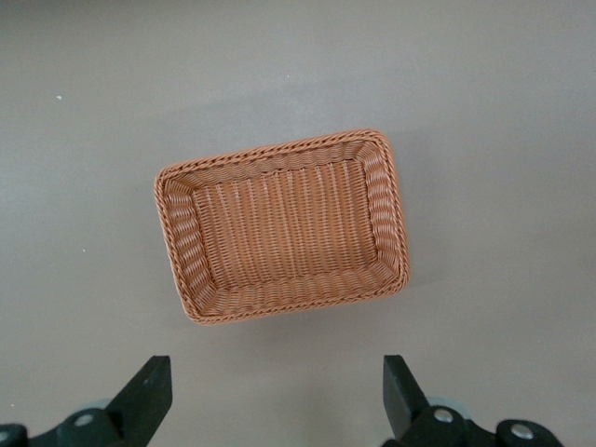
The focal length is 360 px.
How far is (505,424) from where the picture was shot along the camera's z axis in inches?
3.93

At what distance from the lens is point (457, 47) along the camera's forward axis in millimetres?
542

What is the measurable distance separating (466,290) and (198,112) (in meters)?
0.519

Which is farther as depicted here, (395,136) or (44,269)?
(44,269)

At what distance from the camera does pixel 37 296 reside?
61.2 cm

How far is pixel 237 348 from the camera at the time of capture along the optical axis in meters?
0.617

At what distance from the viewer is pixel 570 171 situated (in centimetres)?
56.4

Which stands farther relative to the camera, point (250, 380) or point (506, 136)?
point (250, 380)

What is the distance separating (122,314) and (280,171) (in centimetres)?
36.4

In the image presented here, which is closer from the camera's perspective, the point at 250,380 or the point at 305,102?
the point at 305,102

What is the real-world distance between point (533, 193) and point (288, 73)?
16.95 inches

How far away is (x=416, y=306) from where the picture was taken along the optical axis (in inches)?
23.63

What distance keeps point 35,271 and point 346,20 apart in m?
0.650

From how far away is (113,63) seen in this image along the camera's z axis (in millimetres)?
556

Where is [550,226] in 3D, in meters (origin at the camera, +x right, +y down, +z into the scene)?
(0.403, -0.001, 0.577)

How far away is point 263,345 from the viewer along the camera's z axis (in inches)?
24.23

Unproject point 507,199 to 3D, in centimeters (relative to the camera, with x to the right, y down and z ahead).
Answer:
(32.9, -4.4, 57.3)
